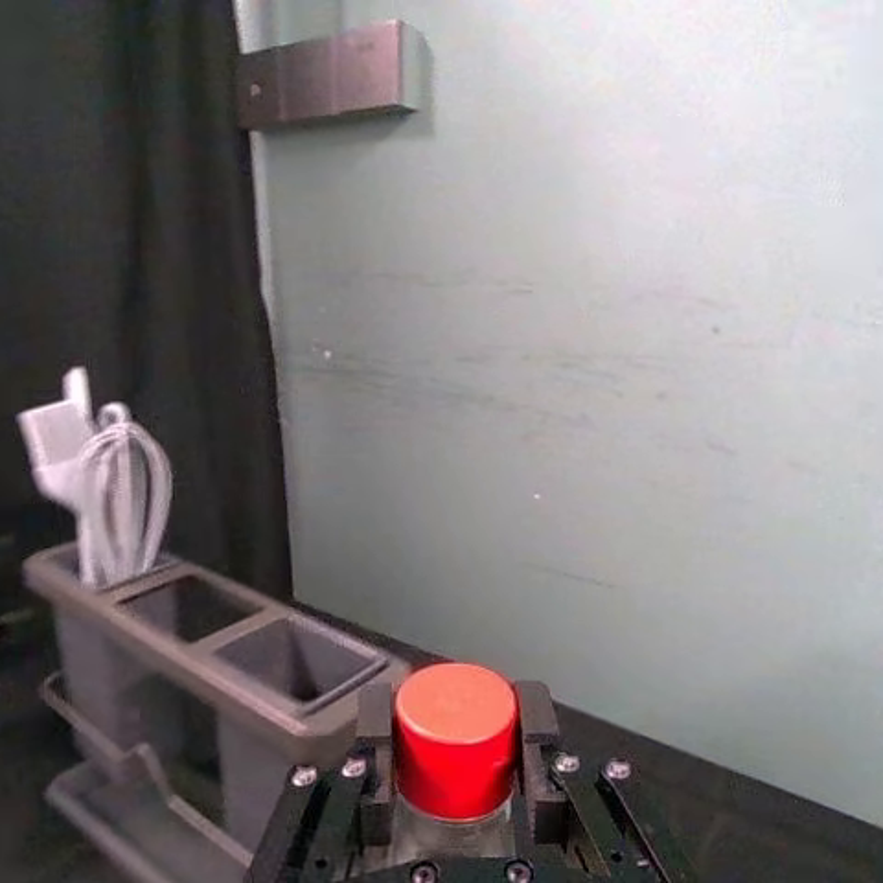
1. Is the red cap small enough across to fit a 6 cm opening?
yes
